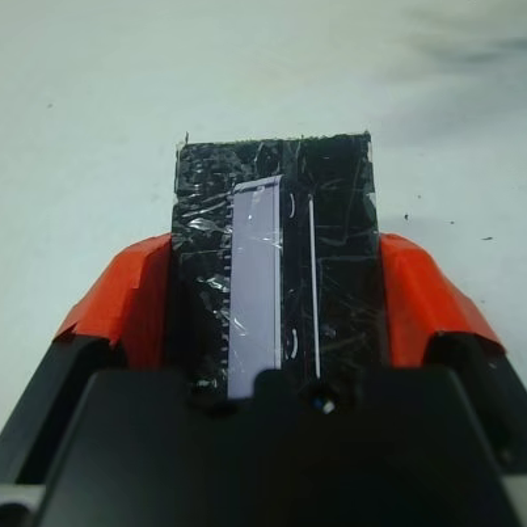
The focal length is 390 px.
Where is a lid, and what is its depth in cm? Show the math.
Location: (273, 216)
Edges: (171, 272), (380, 260)
Size in the image = √((380 - 171)² + (272 - 260)²) = 209 px
Actual size ≈ 5.9 cm
Depth = focal length × actual size / size in the image = 390 × 5.9 / 209 = 11.0 cm
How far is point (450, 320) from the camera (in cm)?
8.2
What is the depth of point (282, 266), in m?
0.108
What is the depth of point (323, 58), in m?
0.266
